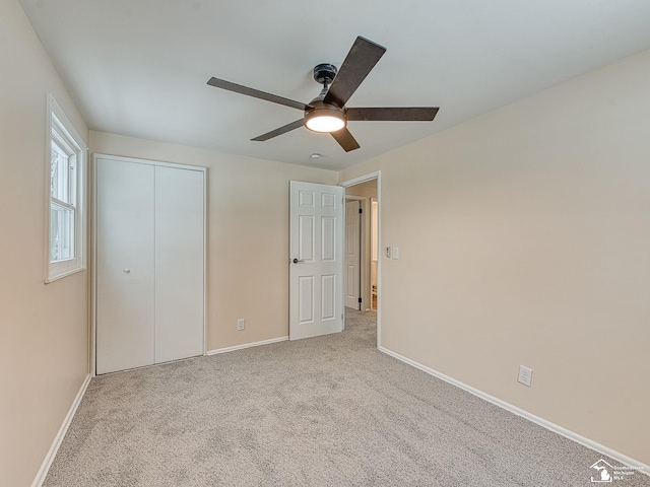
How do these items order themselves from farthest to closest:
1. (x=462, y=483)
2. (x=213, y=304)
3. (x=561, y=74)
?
1. (x=213, y=304)
2. (x=561, y=74)
3. (x=462, y=483)

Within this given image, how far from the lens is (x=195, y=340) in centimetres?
331

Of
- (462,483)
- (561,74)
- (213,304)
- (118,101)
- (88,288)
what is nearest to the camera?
(462,483)

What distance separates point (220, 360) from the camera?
127 inches

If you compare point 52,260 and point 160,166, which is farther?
point 160,166

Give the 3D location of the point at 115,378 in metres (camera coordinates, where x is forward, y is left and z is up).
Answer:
(2.79, 1.89, -1.22)

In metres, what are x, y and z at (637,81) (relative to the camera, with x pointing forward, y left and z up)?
(1.72, -1.73, 0.90)

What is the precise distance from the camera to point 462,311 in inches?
105

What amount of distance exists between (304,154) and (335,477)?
9.75 ft

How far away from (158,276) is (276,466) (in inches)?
85.8

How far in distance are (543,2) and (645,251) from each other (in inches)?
54.7

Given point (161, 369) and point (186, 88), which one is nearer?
point (186, 88)

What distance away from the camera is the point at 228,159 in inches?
139

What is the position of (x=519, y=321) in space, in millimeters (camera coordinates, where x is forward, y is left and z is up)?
(2250, -1416, -566)

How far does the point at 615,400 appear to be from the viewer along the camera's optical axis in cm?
178

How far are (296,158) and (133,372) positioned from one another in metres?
2.79

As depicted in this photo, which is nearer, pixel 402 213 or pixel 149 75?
pixel 149 75

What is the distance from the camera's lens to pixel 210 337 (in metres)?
3.42

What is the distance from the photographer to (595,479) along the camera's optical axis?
64.0 inches

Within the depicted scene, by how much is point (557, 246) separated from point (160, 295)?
341cm

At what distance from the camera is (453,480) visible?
5.27ft

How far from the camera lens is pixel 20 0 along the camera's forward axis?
1354mm

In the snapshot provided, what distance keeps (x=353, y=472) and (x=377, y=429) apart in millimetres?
412
